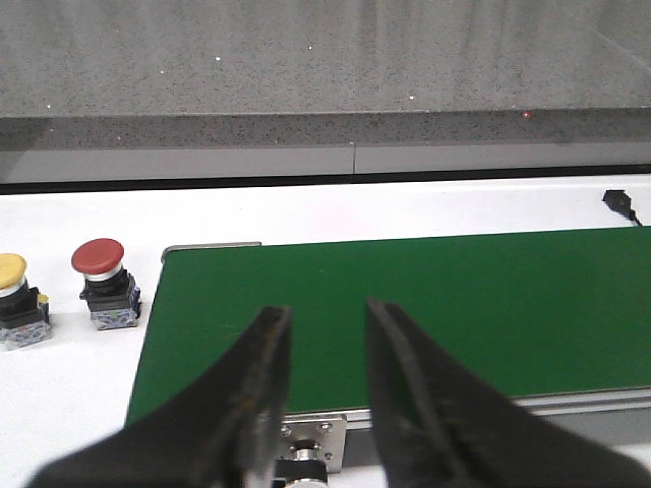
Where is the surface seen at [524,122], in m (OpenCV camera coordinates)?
(0.218, -0.109, 0.552)

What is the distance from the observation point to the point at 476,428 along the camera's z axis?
68 mm

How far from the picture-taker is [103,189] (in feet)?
1.921

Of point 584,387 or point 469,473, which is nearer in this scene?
point 469,473

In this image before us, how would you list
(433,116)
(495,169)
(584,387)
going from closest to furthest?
1. (584,387)
2. (433,116)
3. (495,169)

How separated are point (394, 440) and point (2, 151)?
600 mm

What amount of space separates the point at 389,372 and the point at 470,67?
1.976ft

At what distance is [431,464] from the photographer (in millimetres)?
74

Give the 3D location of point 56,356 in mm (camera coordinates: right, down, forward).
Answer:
(-219, 109, 408)

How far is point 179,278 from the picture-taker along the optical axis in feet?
1.247

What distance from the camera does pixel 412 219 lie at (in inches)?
21.53

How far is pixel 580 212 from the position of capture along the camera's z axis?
55.7 cm

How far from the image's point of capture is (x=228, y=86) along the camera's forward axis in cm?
58.1

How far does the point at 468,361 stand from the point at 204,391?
275mm

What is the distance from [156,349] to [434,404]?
29.1cm

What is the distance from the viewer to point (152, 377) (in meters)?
0.313

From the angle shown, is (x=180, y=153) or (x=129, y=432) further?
(x=180, y=153)

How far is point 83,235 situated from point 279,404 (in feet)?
1.604

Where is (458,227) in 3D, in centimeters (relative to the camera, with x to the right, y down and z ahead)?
(14.2, 0.6, 53.7)

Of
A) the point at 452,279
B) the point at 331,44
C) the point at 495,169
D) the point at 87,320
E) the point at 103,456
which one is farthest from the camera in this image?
the point at 331,44

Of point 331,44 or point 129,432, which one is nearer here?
point 129,432

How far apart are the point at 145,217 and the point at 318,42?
1.129 feet

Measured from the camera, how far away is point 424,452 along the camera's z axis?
76 mm
